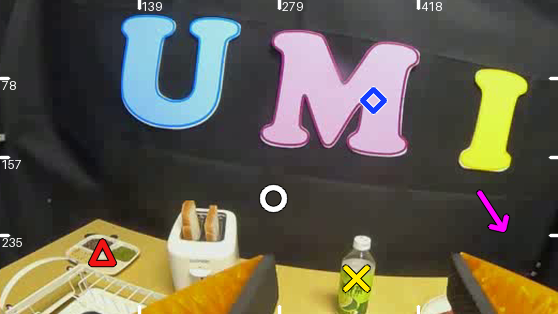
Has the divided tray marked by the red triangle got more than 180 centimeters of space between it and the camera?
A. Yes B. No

B.

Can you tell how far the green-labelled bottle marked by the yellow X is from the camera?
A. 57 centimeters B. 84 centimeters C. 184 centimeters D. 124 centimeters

A.

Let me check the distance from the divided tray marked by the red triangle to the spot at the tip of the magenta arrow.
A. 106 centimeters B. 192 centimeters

A.

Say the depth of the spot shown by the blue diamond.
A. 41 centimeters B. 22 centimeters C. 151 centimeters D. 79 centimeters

D.

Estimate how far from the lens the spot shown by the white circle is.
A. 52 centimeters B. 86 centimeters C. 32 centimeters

B.

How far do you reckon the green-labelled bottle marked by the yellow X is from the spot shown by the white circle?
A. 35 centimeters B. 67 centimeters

A.

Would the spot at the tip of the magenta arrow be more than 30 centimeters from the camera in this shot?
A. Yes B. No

A.

